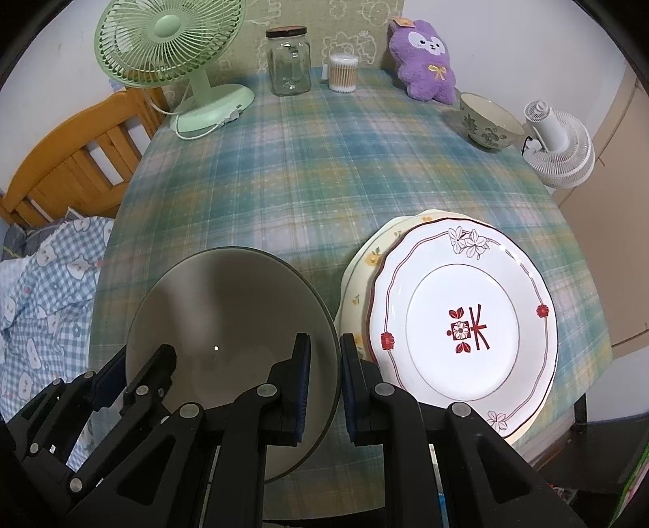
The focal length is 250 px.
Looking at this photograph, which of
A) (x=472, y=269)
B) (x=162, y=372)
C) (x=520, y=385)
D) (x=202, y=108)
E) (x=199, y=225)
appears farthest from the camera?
(x=202, y=108)

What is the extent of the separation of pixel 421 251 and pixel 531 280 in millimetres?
113

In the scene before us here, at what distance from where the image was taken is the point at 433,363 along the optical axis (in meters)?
0.16

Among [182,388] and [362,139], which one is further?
[362,139]

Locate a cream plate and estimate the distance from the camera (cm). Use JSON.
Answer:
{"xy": [365, 264], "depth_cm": 17.9}

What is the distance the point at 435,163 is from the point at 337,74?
25.8 centimetres

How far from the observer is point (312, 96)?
37.3 cm

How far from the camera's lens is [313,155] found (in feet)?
0.95

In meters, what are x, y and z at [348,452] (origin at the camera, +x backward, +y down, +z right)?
(-0.159, 0.135, 0.020)

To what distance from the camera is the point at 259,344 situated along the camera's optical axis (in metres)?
0.16

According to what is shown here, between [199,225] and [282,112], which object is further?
[282,112]

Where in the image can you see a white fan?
[560, 150]

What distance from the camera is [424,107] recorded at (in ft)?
1.21

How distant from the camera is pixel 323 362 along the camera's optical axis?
0.340 feet

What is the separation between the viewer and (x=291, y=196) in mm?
260

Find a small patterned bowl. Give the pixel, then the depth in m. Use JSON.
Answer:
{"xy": [491, 122], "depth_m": 0.247}

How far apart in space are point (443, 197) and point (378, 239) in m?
0.14

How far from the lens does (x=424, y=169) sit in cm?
28.4

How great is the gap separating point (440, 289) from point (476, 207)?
0.511ft

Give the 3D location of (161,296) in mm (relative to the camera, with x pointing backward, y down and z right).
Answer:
(-127, 11, -97)

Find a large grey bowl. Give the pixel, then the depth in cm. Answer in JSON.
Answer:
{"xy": [227, 317], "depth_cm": 15.0}
